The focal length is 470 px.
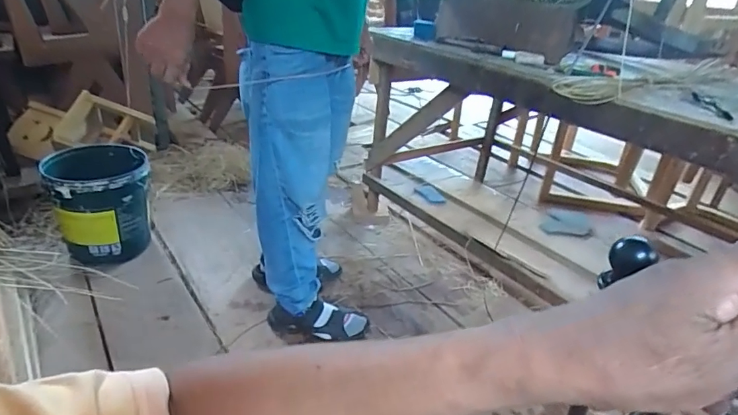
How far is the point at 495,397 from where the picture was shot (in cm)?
22.4

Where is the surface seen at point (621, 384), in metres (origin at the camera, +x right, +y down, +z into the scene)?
(0.106, 0.074, 0.196)

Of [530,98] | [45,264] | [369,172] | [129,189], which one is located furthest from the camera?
[369,172]

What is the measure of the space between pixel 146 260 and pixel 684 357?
1.684m

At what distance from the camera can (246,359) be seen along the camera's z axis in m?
0.276

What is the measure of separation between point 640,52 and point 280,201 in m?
1.065

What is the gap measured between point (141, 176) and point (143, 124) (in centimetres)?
79.9

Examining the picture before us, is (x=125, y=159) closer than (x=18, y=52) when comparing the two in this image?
Yes

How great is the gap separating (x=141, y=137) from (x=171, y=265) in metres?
0.895

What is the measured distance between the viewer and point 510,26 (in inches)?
55.83

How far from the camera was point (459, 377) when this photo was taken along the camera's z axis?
0.226 metres

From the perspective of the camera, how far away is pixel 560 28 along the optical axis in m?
1.338

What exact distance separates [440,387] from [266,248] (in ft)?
3.509

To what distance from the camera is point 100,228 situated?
145.2 cm

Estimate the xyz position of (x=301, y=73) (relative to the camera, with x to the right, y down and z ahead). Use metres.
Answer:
(-0.144, -0.288, 1.006)

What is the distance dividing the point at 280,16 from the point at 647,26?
967 mm

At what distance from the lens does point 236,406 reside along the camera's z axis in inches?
10.47

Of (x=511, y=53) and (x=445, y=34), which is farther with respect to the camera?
(x=445, y=34)

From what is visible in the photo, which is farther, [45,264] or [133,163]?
[133,163]

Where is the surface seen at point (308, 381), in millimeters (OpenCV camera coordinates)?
(-33, 96, 257)

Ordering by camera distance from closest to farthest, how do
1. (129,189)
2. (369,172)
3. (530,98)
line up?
(530,98), (129,189), (369,172)

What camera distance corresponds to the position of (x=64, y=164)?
5.333 feet

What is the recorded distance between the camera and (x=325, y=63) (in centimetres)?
107.7
